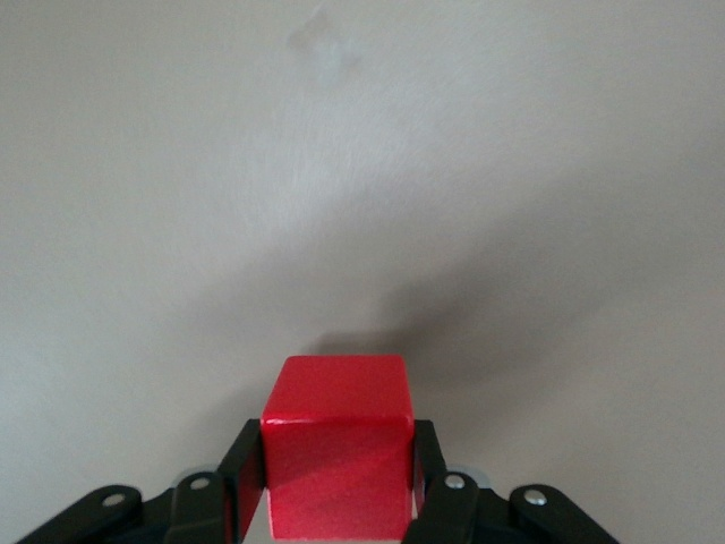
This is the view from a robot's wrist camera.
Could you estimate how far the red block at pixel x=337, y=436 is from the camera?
13.8 cm
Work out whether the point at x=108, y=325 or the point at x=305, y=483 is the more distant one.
the point at x=108, y=325
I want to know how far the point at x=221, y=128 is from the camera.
20.4 cm
